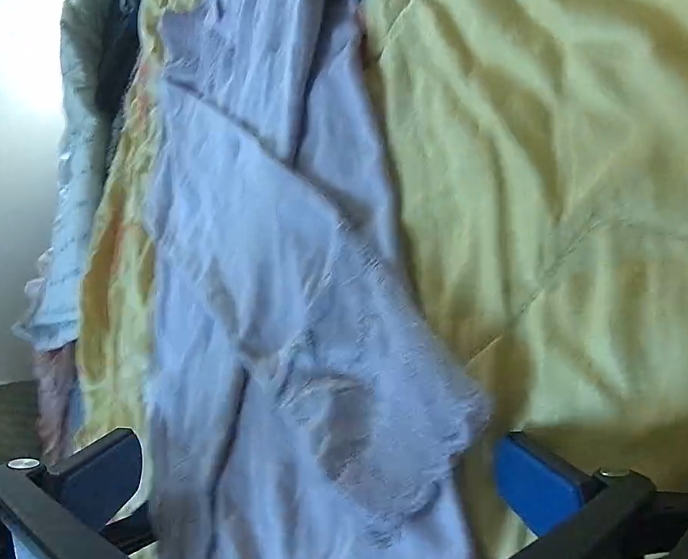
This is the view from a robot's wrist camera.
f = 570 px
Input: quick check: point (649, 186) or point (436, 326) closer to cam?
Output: Between point (649, 186) and point (436, 326), the one more in the foreground is point (649, 186).
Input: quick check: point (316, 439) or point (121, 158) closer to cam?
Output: Between point (316, 439) and point (121, 158), the one more in the foreground is point (316, 439).
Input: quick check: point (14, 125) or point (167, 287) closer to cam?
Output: Between point (14, 125) and point (167, 287), the one more in the foreground is point (167, 287).
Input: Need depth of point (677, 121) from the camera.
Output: The estimated depth of point (677, 121) from the camera is 11 centimetres.
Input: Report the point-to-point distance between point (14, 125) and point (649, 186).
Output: Measured in 3D, the distance from point (14, 125) to point (649, 186) is 220 centimetres.
